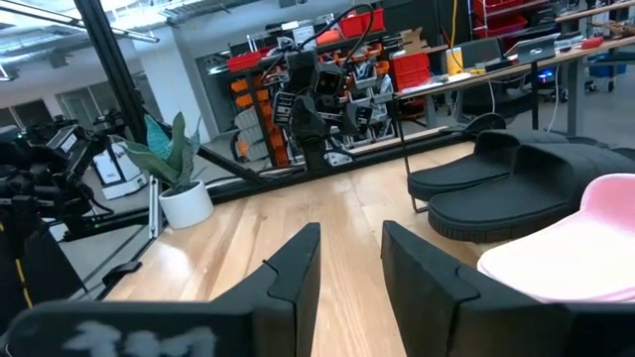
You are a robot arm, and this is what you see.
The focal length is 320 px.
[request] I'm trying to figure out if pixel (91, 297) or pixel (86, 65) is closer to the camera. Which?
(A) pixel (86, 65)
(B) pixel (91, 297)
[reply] (B) pixel (91, 297)
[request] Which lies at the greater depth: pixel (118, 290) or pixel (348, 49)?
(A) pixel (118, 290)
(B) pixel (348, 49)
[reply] (B) pixel (348, 49)
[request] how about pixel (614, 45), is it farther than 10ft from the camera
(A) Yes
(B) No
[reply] (B) No
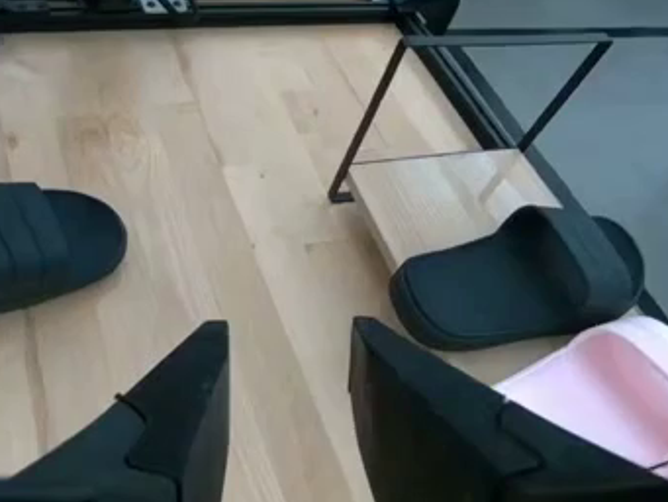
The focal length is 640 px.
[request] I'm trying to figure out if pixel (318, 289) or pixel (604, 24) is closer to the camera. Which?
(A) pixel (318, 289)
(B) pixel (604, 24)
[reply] (A) pixel (318, 289)
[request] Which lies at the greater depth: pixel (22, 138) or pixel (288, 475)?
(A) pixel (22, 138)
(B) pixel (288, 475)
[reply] (A) pixel (22, 138)
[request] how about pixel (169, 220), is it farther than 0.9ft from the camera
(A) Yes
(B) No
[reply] (A) Yes
